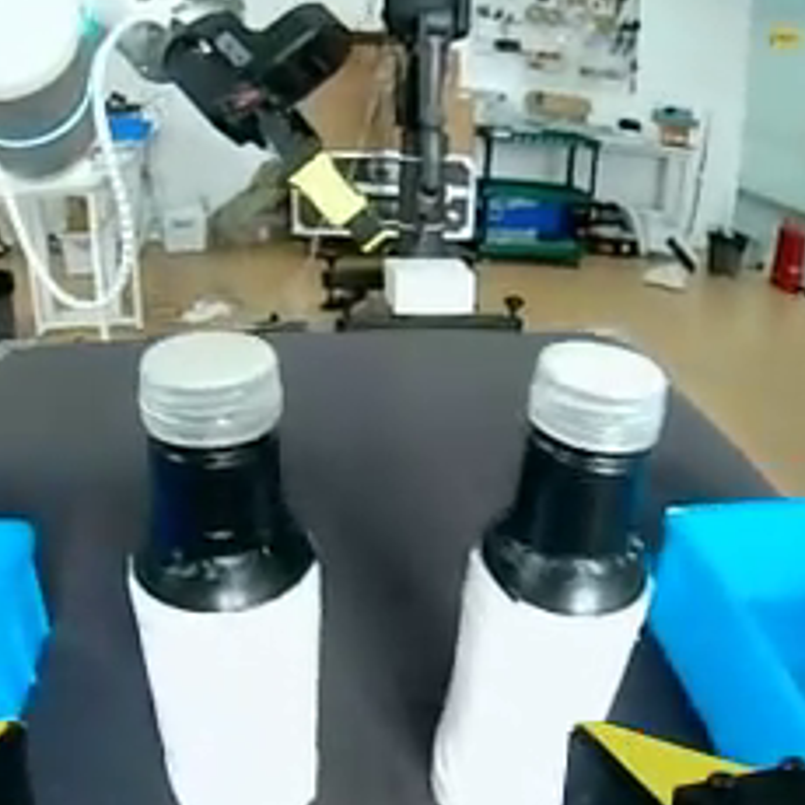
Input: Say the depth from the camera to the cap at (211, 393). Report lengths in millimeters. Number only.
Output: 191
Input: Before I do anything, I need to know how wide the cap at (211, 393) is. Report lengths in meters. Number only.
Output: 0.038
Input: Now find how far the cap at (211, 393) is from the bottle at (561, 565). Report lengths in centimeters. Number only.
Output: 11.6
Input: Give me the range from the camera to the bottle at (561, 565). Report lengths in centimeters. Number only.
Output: 21.8
